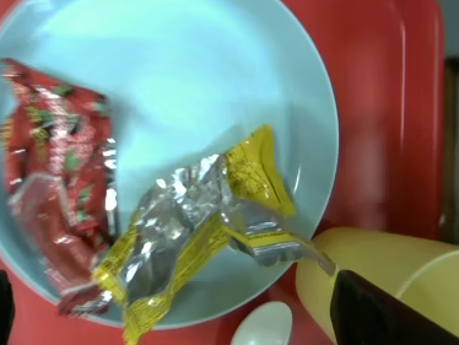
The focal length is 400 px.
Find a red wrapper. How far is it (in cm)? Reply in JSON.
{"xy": [54, 134], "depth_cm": 18.5}
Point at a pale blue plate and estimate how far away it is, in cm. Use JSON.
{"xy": [152, 25], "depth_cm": 20.9}
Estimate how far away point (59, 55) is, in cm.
20.0
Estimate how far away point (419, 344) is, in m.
0.063
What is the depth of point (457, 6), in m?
0.227
